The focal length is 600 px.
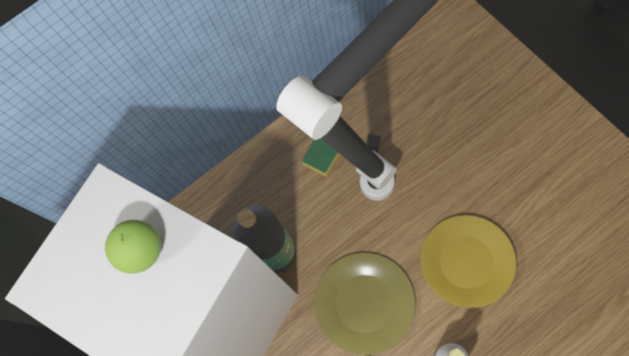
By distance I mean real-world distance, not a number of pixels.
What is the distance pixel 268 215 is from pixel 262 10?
459 mm

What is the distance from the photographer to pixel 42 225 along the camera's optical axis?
247.0cm

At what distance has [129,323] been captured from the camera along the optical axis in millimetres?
836

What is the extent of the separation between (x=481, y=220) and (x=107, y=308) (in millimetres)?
792

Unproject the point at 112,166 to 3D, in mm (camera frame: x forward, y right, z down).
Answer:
(1363, -458, -26)

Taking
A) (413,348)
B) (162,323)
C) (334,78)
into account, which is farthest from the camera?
(413,348)

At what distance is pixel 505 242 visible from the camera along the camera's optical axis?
1.271 meters

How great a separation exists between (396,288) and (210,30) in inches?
25.97

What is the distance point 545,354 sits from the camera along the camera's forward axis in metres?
1.208

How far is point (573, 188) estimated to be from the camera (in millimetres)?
1310

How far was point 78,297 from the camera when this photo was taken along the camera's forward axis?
85.7cm

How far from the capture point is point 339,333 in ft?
4.134

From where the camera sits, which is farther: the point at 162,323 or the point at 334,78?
the point at 162,323

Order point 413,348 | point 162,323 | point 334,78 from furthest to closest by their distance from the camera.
point 413,348, point 162,323, point 334,78

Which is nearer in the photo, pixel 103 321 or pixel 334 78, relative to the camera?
pixel 334 78

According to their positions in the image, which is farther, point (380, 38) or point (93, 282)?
point (93, 282)

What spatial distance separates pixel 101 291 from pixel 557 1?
2.300m

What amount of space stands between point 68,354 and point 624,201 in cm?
137.7

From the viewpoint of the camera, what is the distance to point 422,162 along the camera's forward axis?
137.1 cm

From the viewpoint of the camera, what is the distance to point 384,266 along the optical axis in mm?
1292

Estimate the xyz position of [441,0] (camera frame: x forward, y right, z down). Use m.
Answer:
(1.502, 0.318, -0.443)

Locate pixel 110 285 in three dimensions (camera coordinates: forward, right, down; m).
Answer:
(0.857, -0.290, 0.153)

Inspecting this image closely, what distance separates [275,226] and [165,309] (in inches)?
12.69
